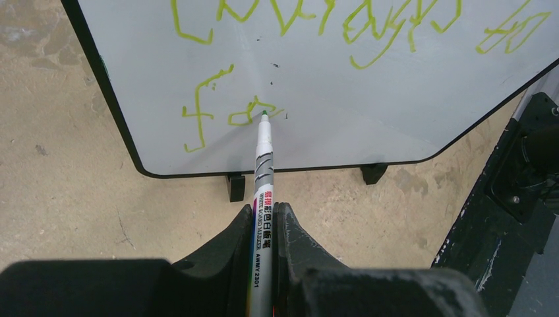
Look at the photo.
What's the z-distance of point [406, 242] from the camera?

That's 32.0 centimeters.

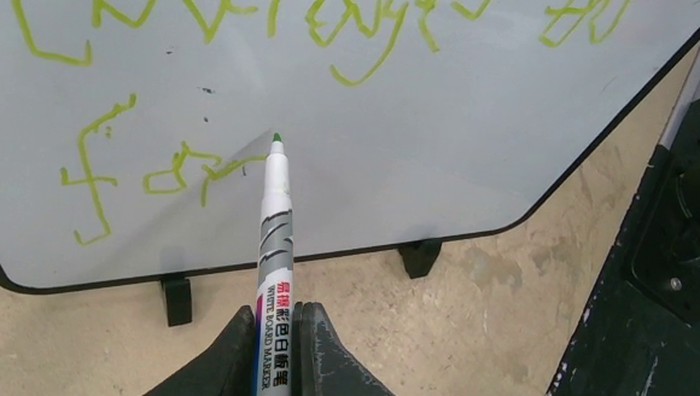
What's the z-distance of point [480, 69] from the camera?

That's 20.5 centimeters.

